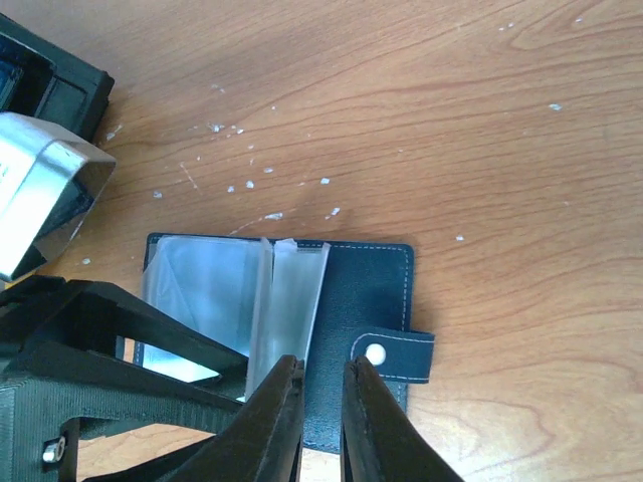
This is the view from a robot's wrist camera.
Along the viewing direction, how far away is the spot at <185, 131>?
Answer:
245 millimetres
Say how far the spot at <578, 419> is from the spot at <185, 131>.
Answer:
256 millimetres
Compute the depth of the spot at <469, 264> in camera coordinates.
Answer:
188 millimetres
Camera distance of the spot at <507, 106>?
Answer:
190 millimetres
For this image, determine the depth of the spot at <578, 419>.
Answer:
168 millimetres
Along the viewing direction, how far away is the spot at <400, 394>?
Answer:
187 millimetres
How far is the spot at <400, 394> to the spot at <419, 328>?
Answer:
32 millimetres
